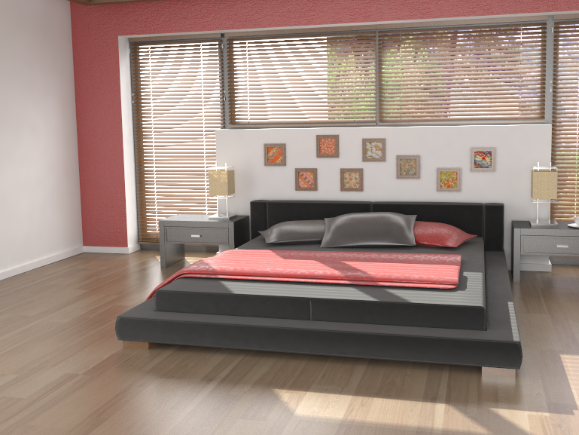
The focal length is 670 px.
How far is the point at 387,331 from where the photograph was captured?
3425 millimetres

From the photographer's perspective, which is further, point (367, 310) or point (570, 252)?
point (570, 252)

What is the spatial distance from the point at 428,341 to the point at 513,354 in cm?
40

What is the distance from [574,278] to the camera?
5.21 metres

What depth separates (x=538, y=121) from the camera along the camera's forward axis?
18.3 feet

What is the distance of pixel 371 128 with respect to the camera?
570cm

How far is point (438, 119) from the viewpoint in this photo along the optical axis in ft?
19.0

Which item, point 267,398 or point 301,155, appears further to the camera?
point 301,155

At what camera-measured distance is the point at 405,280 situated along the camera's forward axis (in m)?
3.83

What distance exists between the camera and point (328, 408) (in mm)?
2970

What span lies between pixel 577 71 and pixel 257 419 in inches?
163

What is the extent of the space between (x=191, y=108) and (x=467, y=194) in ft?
8.93

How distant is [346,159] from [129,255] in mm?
2339

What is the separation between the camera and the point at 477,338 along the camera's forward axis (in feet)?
10.7

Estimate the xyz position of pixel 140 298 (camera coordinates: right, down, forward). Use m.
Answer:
(-1.08, 0.59, 4.91)

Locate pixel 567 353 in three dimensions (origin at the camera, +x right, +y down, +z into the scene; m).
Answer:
(1.49, 0.73, 3.57)

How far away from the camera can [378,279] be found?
153 inches

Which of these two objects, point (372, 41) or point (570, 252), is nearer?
point (570, 252)

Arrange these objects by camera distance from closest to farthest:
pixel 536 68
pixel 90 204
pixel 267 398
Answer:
pixel 267 398 → pixel 536 68 → pixel 90 204

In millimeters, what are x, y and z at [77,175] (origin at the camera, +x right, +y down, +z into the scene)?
(-2094, -418, 6630)

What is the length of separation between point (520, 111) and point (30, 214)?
14.4 feet

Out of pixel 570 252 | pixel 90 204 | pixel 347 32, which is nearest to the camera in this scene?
pixel 570 252

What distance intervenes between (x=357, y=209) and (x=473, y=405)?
2841 mm
